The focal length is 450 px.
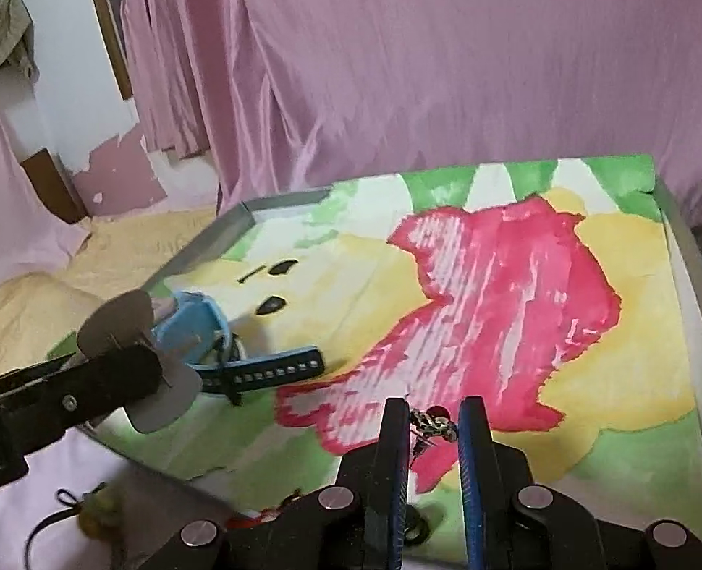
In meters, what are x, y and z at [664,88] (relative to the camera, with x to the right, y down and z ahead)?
(0.580, -0.391, 0.635)

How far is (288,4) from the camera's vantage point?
832 millimetres

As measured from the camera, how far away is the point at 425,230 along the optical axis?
0.301 meters

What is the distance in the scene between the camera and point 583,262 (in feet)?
0.746

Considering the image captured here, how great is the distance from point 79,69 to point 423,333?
2178 millimetres

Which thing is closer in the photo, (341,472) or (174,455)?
(341,472)

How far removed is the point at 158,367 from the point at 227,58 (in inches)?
40.05

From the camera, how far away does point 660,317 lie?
0.578ft

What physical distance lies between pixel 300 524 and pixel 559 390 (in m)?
0.138

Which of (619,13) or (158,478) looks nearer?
(158,478)

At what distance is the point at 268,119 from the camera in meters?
0.919

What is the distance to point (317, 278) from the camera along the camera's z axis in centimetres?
30.6

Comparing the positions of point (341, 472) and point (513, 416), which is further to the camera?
point (513, 416)

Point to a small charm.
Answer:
(435, 426)

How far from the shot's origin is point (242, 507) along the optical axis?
172 millimetres

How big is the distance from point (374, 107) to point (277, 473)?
83.8 cm

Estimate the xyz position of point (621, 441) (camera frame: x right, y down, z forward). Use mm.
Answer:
(100, 60, 138)

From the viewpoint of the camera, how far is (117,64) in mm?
1478
